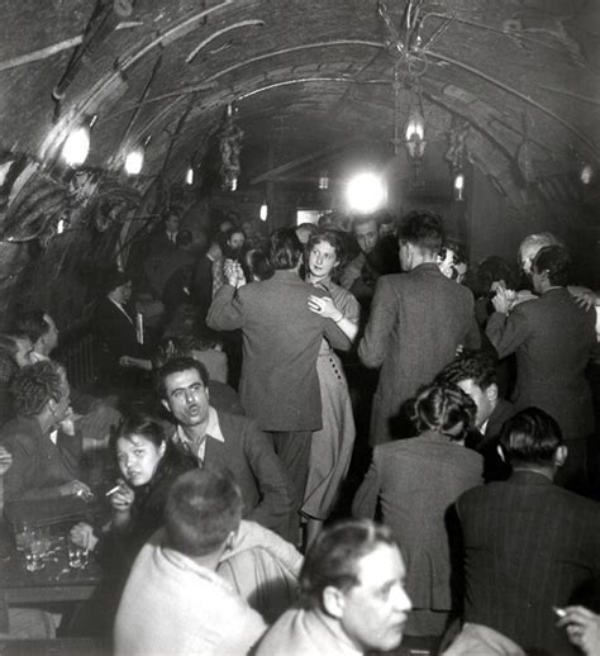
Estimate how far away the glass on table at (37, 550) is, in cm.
361.3
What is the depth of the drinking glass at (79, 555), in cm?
359.4
